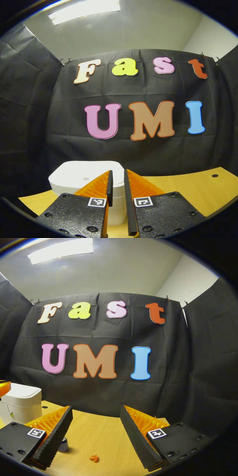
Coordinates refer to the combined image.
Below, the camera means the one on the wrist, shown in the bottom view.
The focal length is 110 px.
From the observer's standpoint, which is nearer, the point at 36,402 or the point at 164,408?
the point at 36,402

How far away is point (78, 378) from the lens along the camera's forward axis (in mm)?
818

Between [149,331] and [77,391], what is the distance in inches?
33.24

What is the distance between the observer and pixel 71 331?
0.906 meters

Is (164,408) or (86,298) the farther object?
(86,298)

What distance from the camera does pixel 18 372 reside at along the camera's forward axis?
0.803 metres

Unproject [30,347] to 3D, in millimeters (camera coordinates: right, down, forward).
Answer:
(-930, -148, 873)

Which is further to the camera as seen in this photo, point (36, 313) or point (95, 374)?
point (36, 313)

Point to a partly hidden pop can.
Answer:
(64,445)

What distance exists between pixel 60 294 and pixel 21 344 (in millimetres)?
1049

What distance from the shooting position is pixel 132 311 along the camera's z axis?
0.925 metres

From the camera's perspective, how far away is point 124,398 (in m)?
0.798

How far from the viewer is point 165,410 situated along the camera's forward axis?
2.557ft

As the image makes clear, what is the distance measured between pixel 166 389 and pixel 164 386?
0.136 feet

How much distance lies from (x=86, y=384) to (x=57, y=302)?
1.138 meters

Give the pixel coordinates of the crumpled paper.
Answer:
(94, 458)

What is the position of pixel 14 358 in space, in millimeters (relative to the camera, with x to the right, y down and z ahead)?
(-1214, -20, 839)

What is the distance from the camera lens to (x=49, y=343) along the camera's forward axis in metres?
0.883

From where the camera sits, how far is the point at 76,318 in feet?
3.098
